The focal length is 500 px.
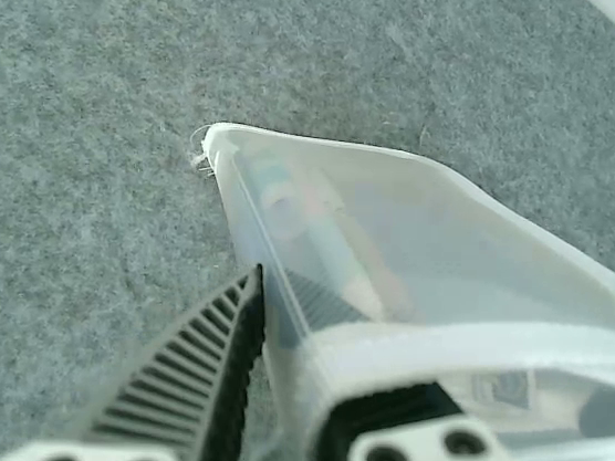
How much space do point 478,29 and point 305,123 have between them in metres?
0.137

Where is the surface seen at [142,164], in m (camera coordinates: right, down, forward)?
(-0.082, -0.033, 0.251)

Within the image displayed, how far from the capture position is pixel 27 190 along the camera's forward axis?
23.6 cm

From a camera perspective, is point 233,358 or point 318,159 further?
point 318,159

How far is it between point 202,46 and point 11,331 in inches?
6.58

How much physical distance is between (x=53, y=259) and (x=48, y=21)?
11.6cm

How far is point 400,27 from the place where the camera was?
0.305 metres

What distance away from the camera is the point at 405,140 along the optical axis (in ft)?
0.975

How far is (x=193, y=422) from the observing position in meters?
0.084

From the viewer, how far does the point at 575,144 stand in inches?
13.14

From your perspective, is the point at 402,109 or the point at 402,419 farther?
the point at 402,109

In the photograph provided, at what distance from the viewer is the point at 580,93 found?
339 millimetres

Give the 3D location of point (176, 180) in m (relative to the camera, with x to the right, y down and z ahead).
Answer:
(-0.067, -0.025, 0.255)

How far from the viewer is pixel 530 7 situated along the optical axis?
1.096 ft

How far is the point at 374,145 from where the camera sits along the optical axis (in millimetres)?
291

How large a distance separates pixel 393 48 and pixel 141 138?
0.158 m

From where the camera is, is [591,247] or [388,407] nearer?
[388,407]
